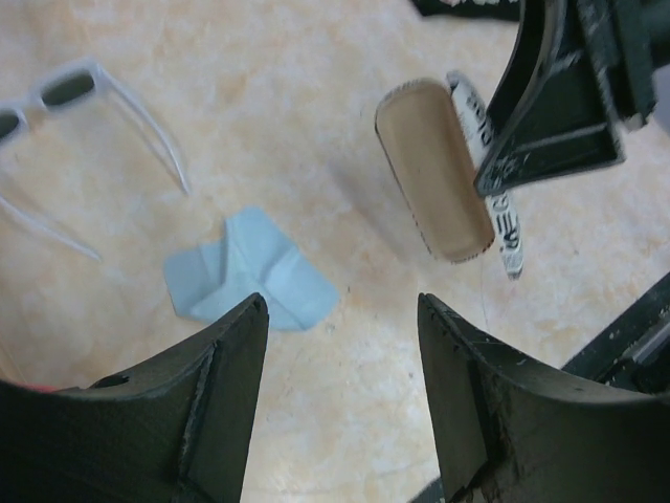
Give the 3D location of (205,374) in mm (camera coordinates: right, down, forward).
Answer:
(-28, 25, 84)

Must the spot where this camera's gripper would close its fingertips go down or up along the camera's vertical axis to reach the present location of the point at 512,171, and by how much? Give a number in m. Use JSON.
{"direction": "up", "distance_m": 0.068}

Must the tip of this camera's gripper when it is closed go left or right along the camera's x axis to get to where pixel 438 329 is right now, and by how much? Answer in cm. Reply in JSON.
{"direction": "right", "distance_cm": 2.7}

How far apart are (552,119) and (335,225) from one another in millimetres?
243

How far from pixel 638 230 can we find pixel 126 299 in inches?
23.65

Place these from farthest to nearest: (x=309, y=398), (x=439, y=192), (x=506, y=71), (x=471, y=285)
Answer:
(x=471, y=285) > (x=309, y=398) > (x=439, y=192) > (x=506, y=71)

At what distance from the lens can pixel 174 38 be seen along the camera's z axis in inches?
18.30

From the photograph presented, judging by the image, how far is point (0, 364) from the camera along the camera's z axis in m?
0.309

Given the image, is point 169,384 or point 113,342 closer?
point 169,384

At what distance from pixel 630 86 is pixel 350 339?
28.6 cm

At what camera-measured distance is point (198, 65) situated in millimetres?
460

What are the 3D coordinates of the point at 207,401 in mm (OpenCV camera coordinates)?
(-28, 31, 86)

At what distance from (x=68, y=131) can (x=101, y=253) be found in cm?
13.4

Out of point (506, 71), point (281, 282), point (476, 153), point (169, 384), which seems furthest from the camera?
point (281, 282)

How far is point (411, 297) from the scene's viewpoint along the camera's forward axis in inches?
16.60

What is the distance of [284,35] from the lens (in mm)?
501

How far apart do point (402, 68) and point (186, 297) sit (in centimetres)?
38.7

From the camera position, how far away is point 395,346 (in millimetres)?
400

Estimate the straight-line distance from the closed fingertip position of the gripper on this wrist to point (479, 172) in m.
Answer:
0.154

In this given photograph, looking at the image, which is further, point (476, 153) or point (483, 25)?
point (483, 25)

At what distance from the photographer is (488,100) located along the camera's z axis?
1.770 ft

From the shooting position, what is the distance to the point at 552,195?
50.9cm

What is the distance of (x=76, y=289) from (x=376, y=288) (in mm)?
274

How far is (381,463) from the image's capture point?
361 mm

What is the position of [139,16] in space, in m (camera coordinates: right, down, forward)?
(-0.231, -0.271, 0.465)

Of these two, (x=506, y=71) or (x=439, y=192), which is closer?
(x=506, y=71)

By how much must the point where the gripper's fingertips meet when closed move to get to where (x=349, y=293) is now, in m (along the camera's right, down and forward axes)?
(0.008, 0.022, 0.259)
